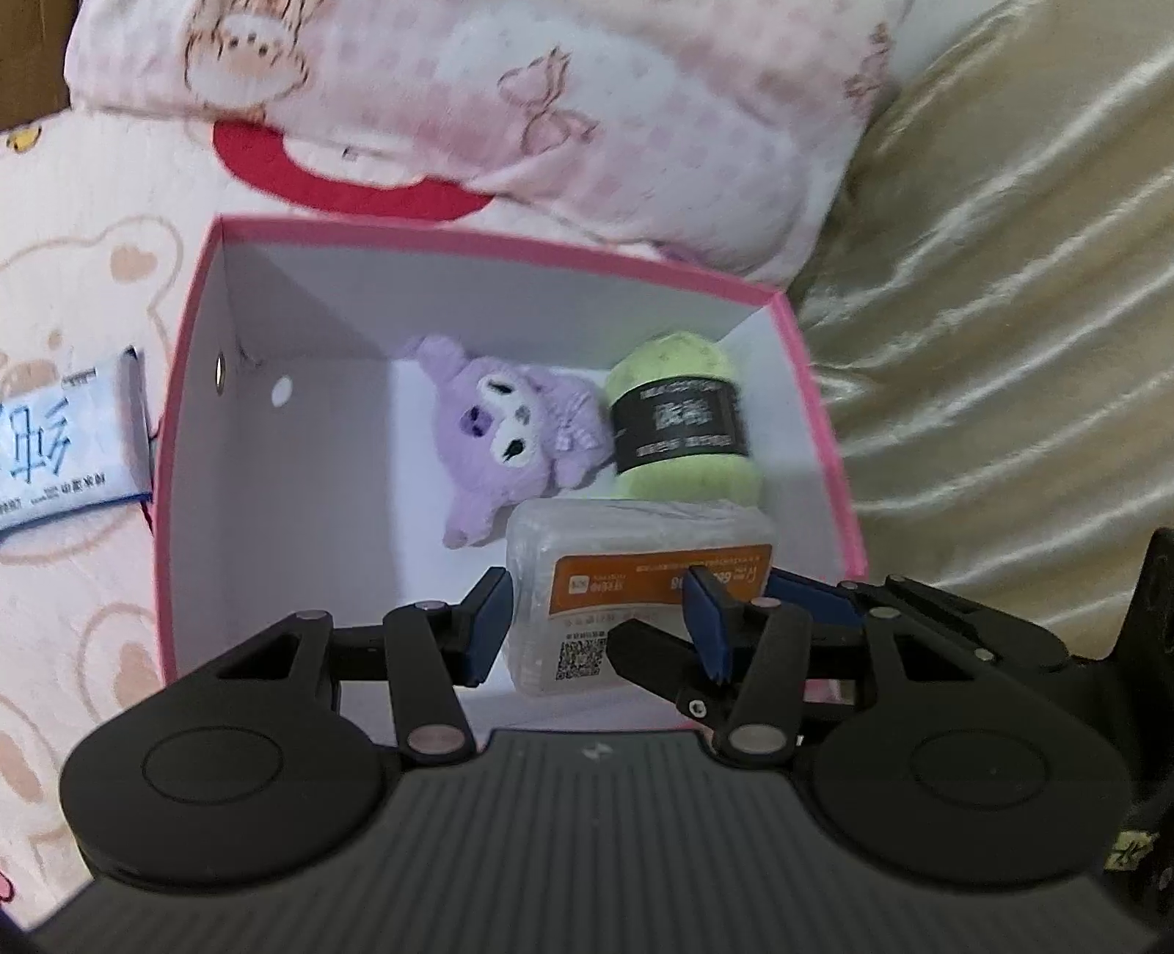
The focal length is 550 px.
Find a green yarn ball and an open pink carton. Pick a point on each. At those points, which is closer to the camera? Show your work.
Green yarn ball: pixel (683, 419), depth ≈ 27.1 cm
Open pink carton: pixel (184, 441), depth ≈ 14.8 cm
Depths: 14.8 < 27.1
Answer: open pink carton
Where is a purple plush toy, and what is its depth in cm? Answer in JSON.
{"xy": [507, 434], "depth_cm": 26.1}
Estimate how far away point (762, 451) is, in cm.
30.0
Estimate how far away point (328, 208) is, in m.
0.292
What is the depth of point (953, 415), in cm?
49.8
